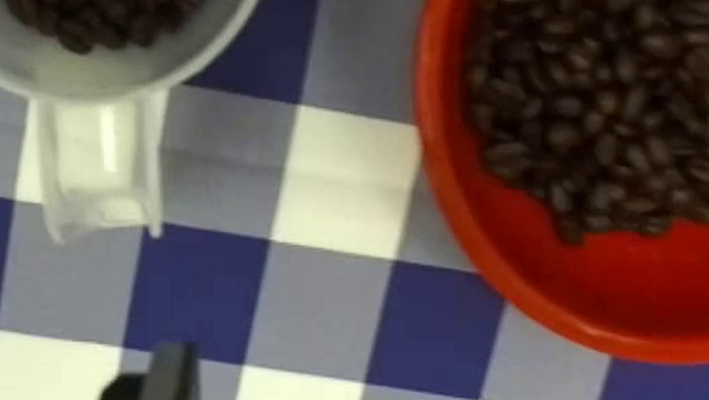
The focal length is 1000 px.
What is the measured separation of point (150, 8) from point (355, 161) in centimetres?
8.2

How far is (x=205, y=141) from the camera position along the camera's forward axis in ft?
1.01

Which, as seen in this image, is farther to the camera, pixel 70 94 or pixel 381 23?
pixel 381 23

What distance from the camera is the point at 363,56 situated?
1.016ft

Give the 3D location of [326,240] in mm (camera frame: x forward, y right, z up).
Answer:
(319, -9, -13)

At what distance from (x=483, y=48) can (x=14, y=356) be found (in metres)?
0.17

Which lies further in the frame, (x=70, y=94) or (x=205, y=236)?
(x=205, y=236)

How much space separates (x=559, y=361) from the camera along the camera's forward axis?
338 millimetres

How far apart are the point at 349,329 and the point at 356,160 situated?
0.06 meters

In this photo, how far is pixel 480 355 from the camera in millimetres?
334

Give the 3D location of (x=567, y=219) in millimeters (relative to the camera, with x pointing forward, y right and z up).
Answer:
(313, 65, -6)

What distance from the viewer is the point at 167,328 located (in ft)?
1.04

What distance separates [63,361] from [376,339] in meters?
0.10

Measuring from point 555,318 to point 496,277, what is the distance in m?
0.02

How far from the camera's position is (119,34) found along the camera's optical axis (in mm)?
269

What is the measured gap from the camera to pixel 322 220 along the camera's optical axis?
1.041ft

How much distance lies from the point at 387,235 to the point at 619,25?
0.303 feet

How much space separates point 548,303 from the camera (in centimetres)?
27.7

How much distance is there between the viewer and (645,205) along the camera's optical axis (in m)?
0.31

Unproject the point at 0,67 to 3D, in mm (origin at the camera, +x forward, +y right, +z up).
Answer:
(245, -88, 33)

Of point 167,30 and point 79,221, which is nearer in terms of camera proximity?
point 167,30
